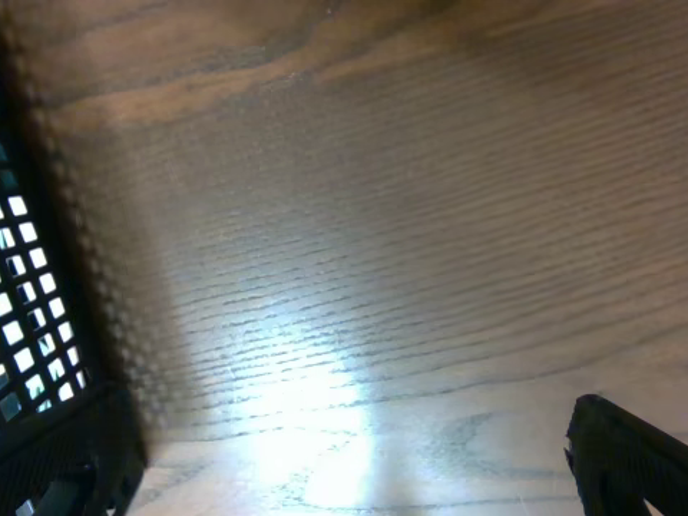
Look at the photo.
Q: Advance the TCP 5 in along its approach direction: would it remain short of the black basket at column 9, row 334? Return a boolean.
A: false
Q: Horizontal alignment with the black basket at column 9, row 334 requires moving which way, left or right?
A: left
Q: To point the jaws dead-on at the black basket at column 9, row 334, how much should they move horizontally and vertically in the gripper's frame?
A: left: 5.3 in; down: 1.3 in
